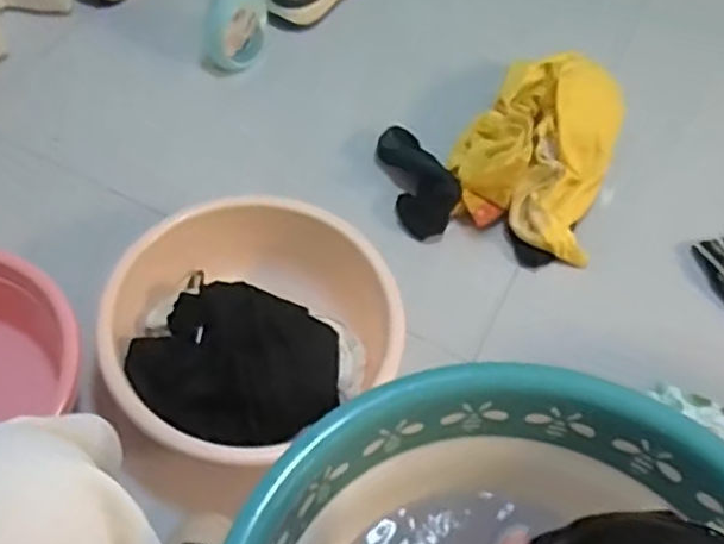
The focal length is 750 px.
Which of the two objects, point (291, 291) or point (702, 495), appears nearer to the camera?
point (702, 495)

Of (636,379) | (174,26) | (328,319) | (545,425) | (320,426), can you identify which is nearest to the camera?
(320,426)

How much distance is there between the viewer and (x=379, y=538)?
0.52 m

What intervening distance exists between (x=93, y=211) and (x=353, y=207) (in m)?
0.38

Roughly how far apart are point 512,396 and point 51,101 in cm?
88.0

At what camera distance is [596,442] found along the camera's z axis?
1.670 ft

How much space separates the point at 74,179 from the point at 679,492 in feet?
2.90

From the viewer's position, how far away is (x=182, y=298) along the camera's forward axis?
84.0 centimetres

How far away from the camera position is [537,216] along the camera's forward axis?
1.01 metres

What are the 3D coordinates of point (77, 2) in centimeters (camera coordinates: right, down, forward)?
(-46.6, -44.1, 120.9)

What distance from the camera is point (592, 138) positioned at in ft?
3.44

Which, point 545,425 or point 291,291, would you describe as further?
point 291,291

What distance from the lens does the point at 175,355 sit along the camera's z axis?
0.80 metres

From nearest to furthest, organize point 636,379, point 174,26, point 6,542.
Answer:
1. point 6,542
2. point 636,379
3. point 174,26

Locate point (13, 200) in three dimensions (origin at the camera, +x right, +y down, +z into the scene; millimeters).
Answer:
(-488, -100, 1021)

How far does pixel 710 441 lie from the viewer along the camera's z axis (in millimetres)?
479

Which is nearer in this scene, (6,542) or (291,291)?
(6,542)

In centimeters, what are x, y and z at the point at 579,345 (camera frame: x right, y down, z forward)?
(28.5, 9.7, 101.7)

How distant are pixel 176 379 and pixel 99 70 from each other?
23.15 inches

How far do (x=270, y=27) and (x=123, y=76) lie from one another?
24.7 centimetres

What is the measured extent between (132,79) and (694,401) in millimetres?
903

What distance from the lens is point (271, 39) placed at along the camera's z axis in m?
1.22

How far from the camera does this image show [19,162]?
40.75 inches
